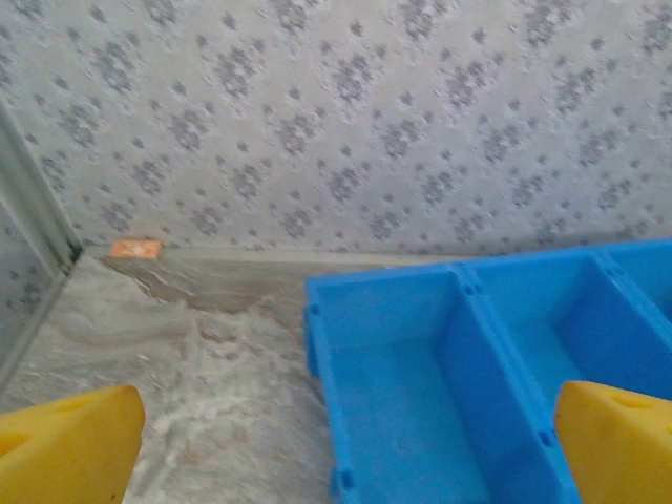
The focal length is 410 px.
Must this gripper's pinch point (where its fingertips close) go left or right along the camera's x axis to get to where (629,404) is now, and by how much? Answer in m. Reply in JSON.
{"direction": "right", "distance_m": 0.053}

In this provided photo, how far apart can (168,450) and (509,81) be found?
0.48m

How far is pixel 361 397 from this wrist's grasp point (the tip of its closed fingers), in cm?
33.8

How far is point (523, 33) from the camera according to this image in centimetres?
38.3

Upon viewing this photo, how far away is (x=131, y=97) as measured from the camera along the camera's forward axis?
419 millimetres

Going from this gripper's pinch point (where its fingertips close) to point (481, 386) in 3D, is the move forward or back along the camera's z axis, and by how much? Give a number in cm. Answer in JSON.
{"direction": "forward", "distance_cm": 26.5}

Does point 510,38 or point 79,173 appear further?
point 79,173

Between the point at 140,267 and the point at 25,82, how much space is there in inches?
8.96

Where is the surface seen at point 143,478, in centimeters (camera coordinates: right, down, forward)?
(-17.1, 19.5, 35.2)

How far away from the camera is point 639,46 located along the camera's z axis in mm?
394

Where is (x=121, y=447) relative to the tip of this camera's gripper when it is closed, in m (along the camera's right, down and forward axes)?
(-0.048, 0.006, -0.007)

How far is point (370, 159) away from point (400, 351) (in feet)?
0.72

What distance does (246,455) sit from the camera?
371 mm

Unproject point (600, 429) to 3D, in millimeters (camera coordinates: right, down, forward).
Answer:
(49, 34, 78)

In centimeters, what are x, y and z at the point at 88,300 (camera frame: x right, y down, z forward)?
(-29.5, 5.6, 47.8)

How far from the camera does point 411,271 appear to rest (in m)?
0.39

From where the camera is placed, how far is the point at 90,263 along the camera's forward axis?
518mm

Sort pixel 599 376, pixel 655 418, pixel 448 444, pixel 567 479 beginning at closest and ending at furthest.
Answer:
pixel 655 418
pixel 567 479
pixel 448 444
pixel 599 376

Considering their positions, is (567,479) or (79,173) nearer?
(567,479)

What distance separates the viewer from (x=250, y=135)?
453 millimetres

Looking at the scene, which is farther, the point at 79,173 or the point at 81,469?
the point at 79,173

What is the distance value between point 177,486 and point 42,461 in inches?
13.52

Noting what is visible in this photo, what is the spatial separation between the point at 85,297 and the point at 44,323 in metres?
0.05

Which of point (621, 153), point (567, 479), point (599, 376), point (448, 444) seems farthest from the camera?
point (621, 153)

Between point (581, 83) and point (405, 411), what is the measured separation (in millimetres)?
377

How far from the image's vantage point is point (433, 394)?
41.8cm

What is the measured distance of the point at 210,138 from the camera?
1.487 feet
